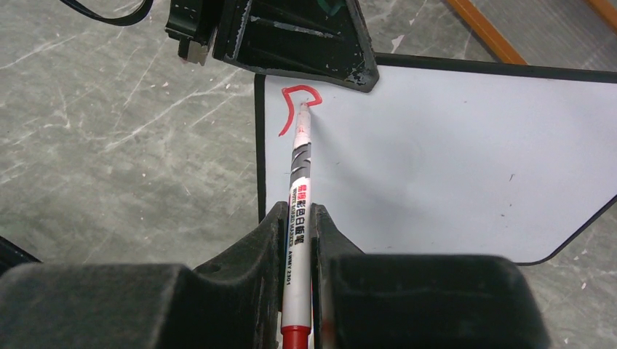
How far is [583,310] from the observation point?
1.187 ft

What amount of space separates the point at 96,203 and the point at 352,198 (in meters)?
0.258

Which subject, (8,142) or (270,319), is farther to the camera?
(8,142)

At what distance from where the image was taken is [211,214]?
0.326 meters

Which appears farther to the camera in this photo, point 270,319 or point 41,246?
point 41,246

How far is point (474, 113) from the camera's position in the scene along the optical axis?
0.633 feet

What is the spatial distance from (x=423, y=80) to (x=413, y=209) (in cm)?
11.7

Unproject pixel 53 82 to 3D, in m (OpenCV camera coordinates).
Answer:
(-0.275, -0.096, 0.329)

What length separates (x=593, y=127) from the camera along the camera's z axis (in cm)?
20.4

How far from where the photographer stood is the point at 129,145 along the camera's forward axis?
12.91 inches

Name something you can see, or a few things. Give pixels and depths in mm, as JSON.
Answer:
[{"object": "whiteboard", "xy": [452, 160], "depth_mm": 220}, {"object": "hooked red stroke", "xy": [291, 110], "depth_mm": 186}, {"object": "white-barrelled marker", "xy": [300, 181], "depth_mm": 146}]

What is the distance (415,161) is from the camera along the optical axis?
21.9 cm

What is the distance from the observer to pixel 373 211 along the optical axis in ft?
0.842

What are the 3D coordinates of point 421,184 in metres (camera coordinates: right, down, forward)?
(0.080, 0.008, 0.235)

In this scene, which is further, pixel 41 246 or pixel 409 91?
pixel 41 246

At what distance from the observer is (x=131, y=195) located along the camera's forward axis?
12.57 inches

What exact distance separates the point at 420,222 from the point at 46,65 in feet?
1.354

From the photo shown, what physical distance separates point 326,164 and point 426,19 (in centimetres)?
30.4
